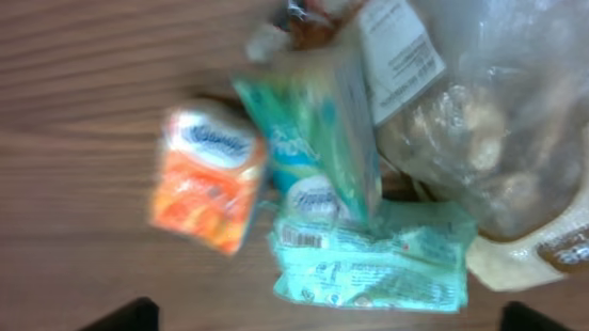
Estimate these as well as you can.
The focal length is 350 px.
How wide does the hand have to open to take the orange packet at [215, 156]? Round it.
0.05 m
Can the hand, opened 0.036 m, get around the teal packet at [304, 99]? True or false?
false
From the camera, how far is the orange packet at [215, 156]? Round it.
0.17 m
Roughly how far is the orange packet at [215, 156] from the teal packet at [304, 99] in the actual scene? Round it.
0.06 m
